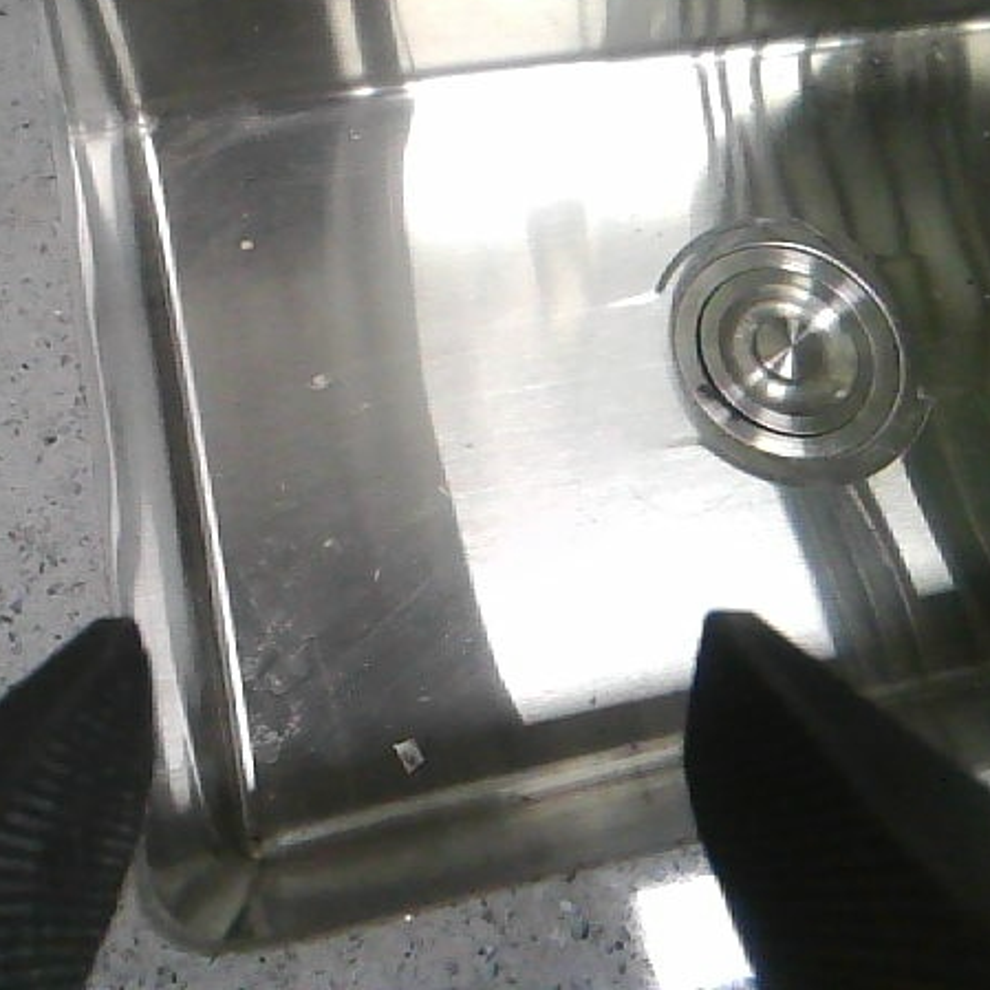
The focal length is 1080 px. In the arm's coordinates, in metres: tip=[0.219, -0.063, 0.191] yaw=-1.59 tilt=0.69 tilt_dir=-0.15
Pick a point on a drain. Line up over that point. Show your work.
Drain: pixel (788, 353)
Where the gripper would land: (314, 732)
Offset right in the picture ≈ 0.219 m
Offset up in the picture ≈ 0.173 m
Picture right, in the arm's axes = (cos(yaw), sin(yaw)) = (cos(-1.59), sin(-1.59)) = (-0.019, -1.000)
Picture up, in the arm's axes = (-sin(yaw), cos(yaw)) = (1.000, -0.019)
Move = offset right · picture right + offset up · picture up = 0.219 · (-0.019, -1.000) + 0.173 · (1.000, -0.019) = (0.169, -0.222) m
Target = tip + move = (0.219, -0.063) + (0.169, -0.222) = (0.388, -0.285) m
Length of the move = √(0.169² + (-0.222)²) = 0.279 m
Lined up already (within 0.02 m)? 0.279 ≥ 0.02, so no
